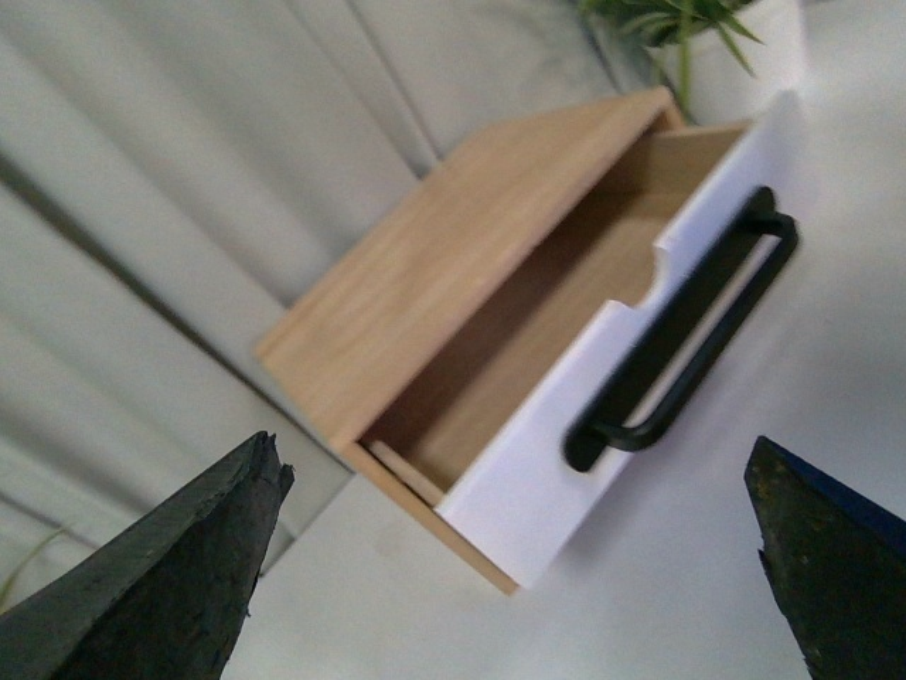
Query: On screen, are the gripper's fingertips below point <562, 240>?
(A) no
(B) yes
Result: (B) yes
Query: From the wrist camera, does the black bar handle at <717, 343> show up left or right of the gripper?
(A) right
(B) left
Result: (A) right
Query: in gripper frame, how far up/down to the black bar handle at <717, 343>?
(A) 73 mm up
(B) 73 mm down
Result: (B) 73 mm down
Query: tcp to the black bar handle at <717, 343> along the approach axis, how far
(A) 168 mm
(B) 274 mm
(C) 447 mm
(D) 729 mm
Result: (A) 168 mm
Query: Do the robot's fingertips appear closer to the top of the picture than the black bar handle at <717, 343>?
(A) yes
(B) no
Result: (B) no
